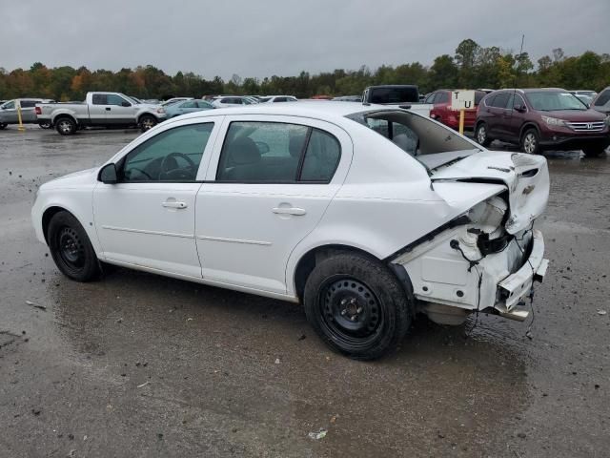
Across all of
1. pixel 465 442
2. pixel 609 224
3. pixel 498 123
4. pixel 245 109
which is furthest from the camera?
pixel 498 123

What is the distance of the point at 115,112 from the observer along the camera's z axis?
82.5 feet

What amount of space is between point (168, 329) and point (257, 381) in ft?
3.57

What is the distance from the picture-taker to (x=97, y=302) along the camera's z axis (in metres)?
4.61

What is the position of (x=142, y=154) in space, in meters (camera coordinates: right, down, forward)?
(-1.40, -0.65, 4.48)

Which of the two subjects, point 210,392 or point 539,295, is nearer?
point 210,392

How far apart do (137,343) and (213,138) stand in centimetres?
164

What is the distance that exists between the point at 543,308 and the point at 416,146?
66.6 inches

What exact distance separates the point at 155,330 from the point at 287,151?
5.69 feet

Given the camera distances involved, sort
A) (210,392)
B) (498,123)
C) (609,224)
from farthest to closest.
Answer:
1. (498,123)
2. (609,224)
3. (210,392)

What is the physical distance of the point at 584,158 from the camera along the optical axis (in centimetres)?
1340

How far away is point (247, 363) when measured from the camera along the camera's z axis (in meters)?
3.55

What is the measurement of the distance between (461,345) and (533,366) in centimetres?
49

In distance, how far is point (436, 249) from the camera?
3084 mm

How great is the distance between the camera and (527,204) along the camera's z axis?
3523 mm

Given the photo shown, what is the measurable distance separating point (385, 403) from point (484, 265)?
1.00 meters

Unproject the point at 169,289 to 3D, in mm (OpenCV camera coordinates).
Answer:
(-1276, 569, 4879)

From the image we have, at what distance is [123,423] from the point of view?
2930 millimetres

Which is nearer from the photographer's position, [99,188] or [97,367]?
[97,367]

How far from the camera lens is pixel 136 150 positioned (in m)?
4.49

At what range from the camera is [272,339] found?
3891 millimetres

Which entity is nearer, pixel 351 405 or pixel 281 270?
pixel 351 405

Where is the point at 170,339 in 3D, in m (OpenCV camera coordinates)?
(-1.02, 0.83, 3.92)
